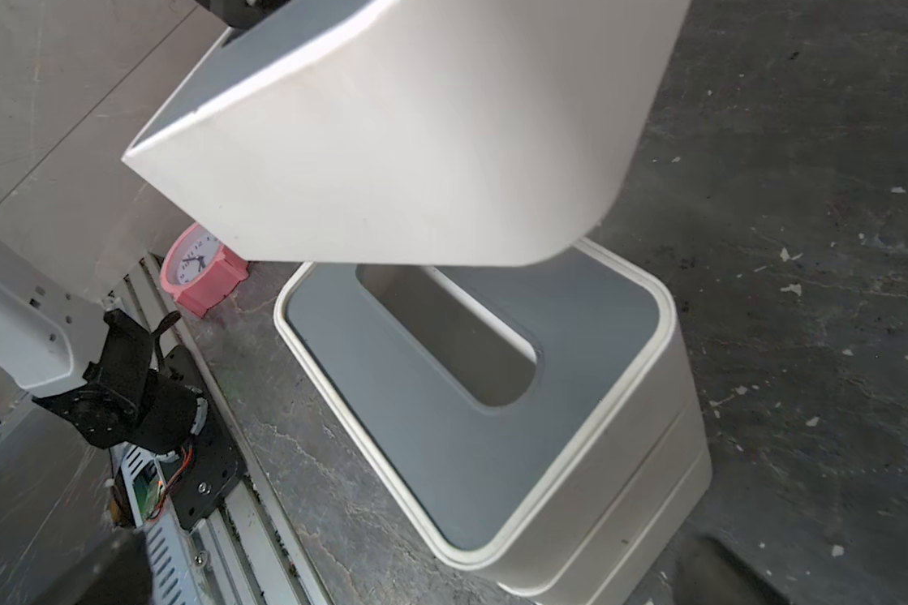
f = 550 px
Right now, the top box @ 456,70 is 0.079 m from the gripper tips.
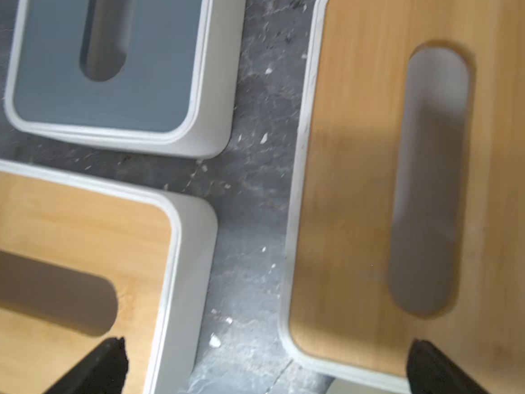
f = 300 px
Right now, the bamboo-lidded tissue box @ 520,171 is 0.130 m from the gripper tips.
